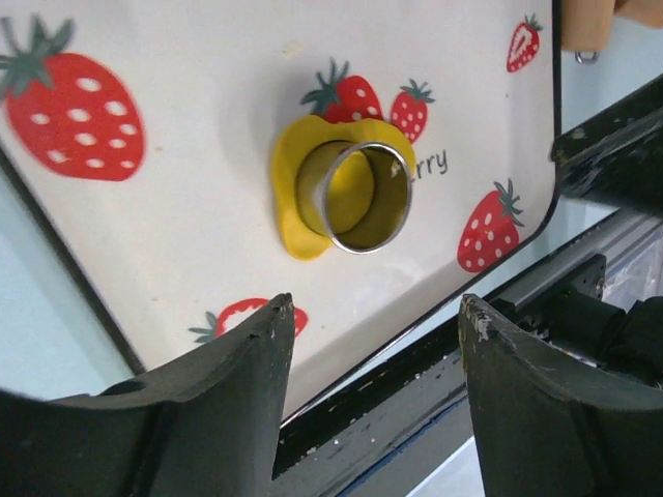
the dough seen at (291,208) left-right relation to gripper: left
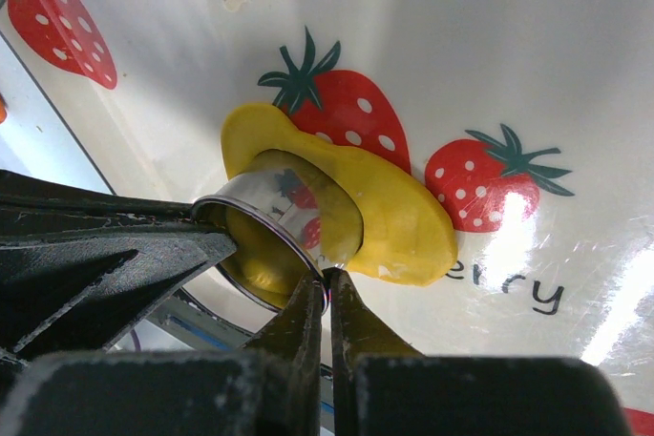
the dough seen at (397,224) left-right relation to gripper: right
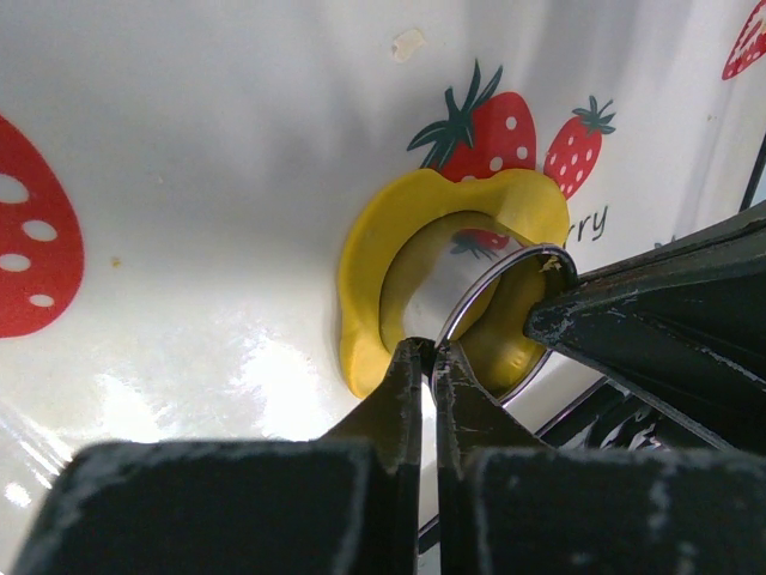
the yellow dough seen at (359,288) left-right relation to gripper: left
